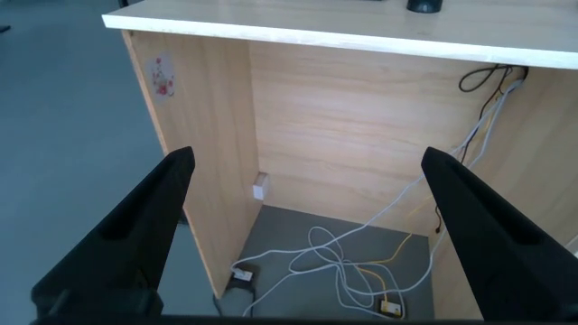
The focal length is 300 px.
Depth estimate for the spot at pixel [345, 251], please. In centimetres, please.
120.1
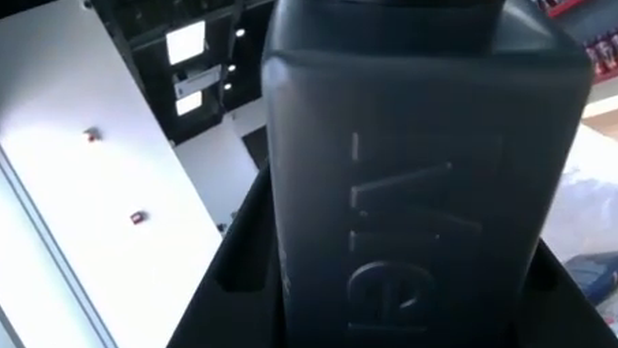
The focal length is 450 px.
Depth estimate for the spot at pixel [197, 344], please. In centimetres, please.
7.2
